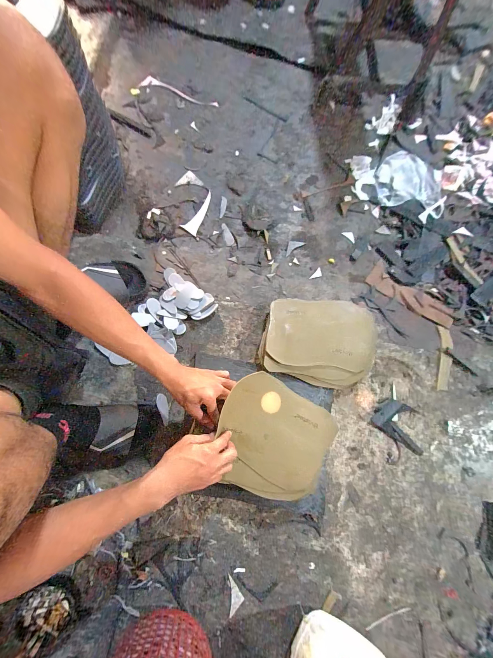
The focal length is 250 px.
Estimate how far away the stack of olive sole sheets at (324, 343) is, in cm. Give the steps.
Edge pixels: (259, 344), (376, 343)
True size ~ 28.6 cm
Size in pixels = sqrt((376 - 259)**2 + (344 - 343)**2) = 117 px
Depth = focal length * true size / size in pixels = 250 * 28.6 / 117 = 61.1 cm
